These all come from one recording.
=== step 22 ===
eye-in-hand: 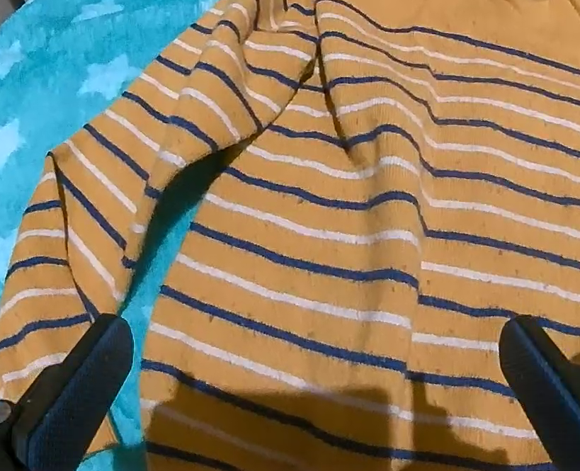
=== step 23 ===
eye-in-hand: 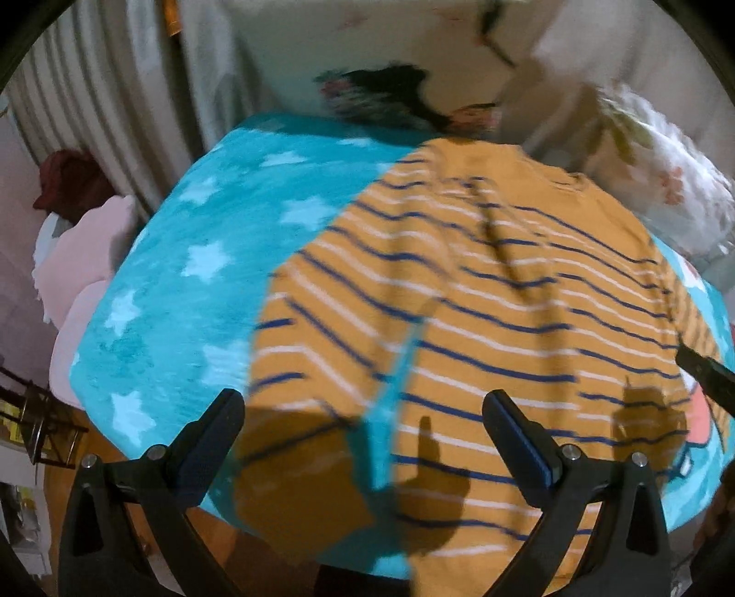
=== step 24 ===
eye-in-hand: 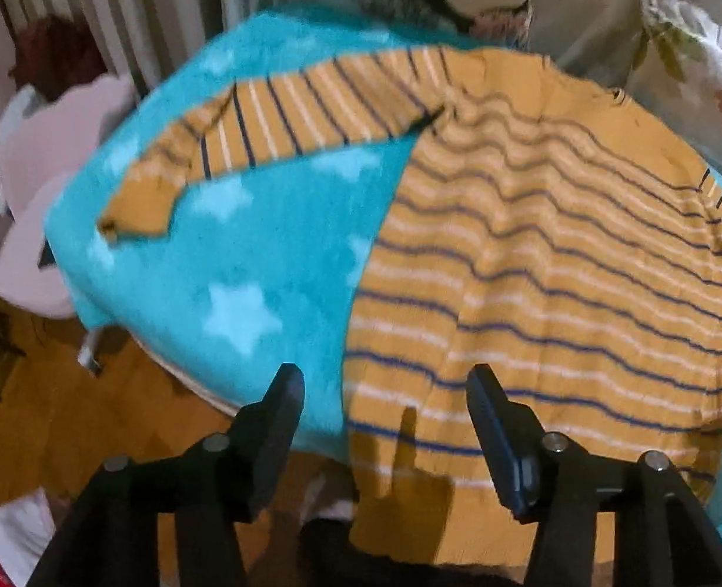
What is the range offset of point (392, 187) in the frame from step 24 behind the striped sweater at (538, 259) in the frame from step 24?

4.6 cm

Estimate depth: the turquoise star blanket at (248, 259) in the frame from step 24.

25.9 cm

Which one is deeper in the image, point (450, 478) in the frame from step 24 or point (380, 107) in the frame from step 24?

point (380, 107) in the frame from step 24

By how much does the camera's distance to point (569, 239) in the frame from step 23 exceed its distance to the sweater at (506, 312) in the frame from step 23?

4.1 cm

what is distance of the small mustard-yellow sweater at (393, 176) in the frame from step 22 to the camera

21.6 cm

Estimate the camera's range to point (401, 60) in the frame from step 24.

33.3 cm

